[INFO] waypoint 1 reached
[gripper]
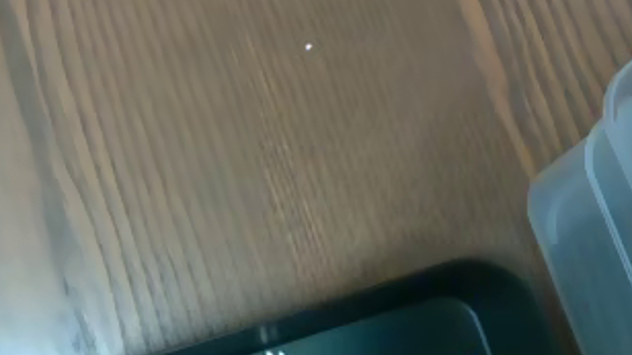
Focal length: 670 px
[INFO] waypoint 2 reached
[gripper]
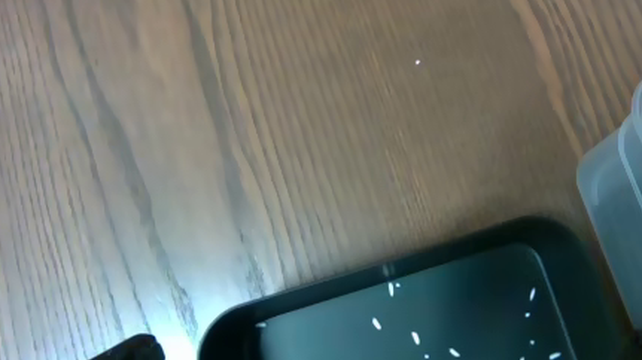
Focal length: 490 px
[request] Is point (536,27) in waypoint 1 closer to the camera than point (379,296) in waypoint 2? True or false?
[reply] False
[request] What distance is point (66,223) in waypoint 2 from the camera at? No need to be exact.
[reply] 0.29 metres
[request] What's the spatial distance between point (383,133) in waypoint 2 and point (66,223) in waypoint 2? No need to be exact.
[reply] 0.19 metres
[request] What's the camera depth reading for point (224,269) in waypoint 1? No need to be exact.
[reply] 0.27 metres
